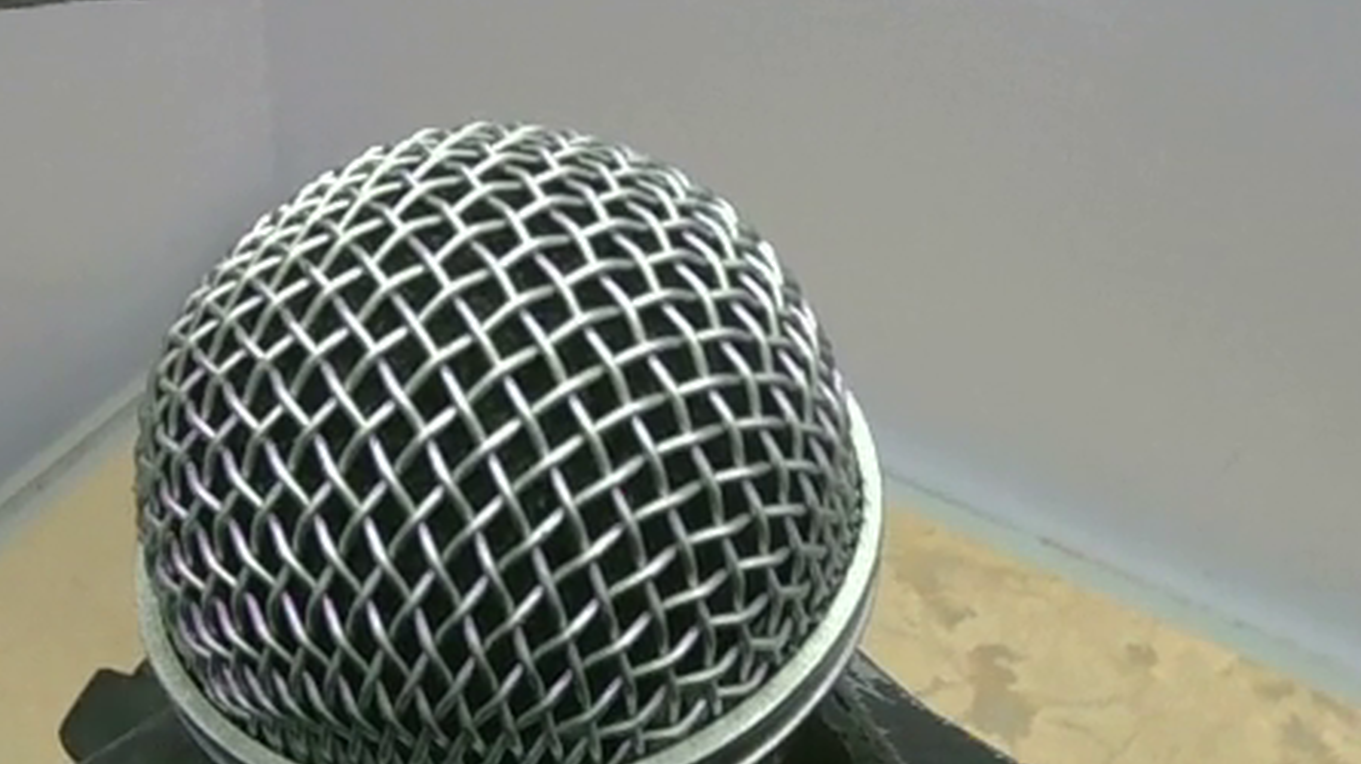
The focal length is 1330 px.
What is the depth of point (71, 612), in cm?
55.0
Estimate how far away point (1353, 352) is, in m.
0.502
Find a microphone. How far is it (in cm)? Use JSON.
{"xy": [512, 459], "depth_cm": 7.6}
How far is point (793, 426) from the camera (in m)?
0.087
